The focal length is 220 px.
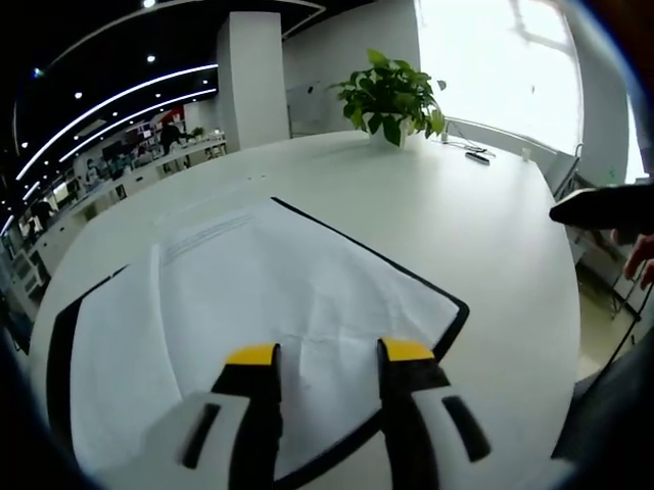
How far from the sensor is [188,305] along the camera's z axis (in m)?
0.15

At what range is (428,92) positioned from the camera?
1.754 feet

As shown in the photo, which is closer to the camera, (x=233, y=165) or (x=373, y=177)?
(x=373, y=177)

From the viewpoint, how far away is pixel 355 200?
12.39 inches

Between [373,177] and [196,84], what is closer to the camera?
[373,177]

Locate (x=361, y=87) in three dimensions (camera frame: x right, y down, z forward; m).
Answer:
(0.109, -0.537, 0.585)

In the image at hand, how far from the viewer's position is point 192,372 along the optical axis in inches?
3.93

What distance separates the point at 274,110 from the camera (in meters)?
2.39

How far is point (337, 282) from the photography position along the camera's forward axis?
16.2 cm

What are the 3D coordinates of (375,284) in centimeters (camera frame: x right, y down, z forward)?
(3.5, 3.0, 15.7)

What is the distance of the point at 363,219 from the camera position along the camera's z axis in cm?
26.5

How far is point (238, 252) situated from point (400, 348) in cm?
17.0

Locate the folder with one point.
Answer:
[64, 353]

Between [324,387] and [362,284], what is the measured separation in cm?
8.2

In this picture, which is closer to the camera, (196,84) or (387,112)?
(387,112)

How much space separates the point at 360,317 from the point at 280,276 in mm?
74

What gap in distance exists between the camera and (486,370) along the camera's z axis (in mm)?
97

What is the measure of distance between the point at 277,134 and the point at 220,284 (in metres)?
2.94
